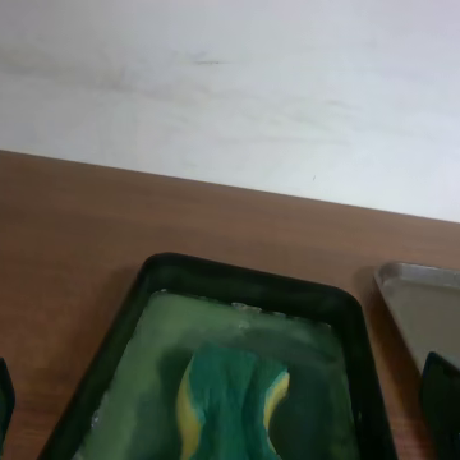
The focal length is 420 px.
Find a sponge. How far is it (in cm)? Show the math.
Pixel: (234, 385)
Opposite edges: (176, 401), (279, 401)
Span in pixels = 279 - 176 = 103 px
True span ≈ 6.6 cm
Depth = focal length · true span / span in pixels = 420 · 6.6 / 103 = 26.9 cm
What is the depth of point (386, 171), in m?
0.609
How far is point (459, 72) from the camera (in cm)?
53.8
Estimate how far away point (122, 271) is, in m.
0.404
